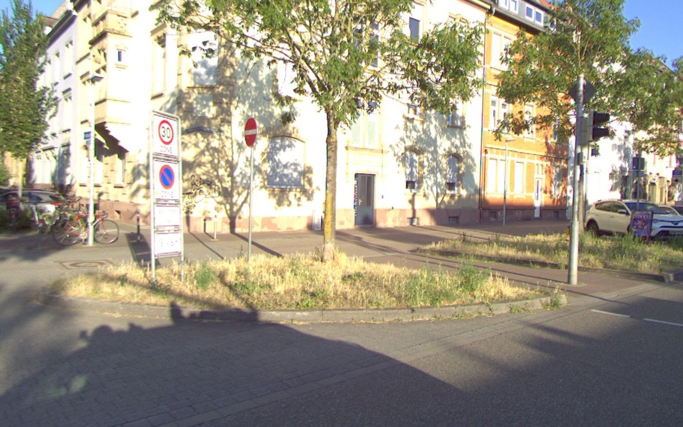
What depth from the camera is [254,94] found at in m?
18.7

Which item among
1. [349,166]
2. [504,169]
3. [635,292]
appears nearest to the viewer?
[635,292]

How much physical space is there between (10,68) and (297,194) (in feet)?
37.4

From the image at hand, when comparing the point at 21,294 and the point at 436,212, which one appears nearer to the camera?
the point at 21,294

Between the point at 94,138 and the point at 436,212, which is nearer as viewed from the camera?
the point at 94,138

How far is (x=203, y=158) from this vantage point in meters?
17.9

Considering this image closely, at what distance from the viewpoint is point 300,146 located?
2047cm

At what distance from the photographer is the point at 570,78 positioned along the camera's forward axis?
15986mm

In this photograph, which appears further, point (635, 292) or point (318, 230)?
point (318, 230)

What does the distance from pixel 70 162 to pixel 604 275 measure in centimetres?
3058

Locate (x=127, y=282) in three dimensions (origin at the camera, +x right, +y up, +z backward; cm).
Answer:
(-320, -99, -749)

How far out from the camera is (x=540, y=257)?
40.2ft

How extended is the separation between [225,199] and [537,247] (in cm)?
1060

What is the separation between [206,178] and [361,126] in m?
7.65

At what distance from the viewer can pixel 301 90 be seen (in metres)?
11.8

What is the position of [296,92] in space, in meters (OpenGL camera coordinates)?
(-1.05, 2.70, -11.54)

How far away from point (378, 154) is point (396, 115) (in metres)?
2.33

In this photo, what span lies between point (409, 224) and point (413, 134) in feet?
13.9

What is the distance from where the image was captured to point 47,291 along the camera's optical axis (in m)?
7.33

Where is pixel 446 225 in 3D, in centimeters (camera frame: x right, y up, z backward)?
(512, -53, -2450)

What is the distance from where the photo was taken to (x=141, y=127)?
20.6 meters

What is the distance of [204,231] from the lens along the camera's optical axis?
17.5 m

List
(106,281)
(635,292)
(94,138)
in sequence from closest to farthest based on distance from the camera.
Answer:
(106,281)
(635,292)
(94,138)
